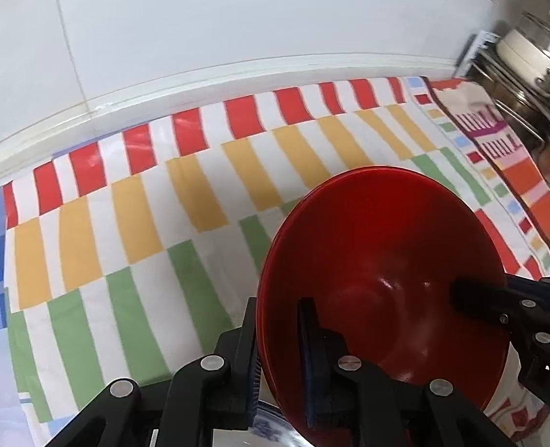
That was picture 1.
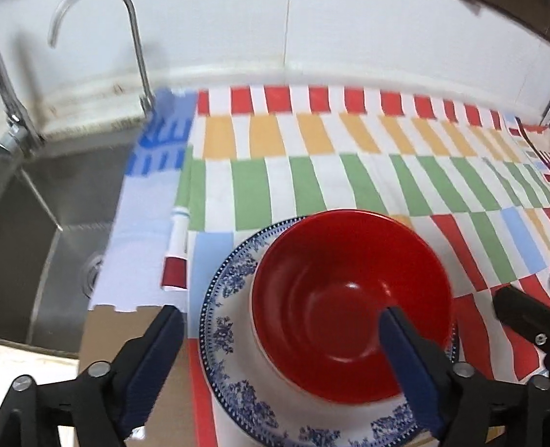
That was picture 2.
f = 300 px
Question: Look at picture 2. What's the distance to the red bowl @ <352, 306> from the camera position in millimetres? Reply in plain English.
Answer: Depth: 207 mm.

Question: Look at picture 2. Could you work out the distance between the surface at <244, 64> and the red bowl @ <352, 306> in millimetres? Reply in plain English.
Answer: Roughly 436 mm.

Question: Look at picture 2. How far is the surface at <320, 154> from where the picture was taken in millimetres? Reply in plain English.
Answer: Roughly 388 mm from the viewpoint.

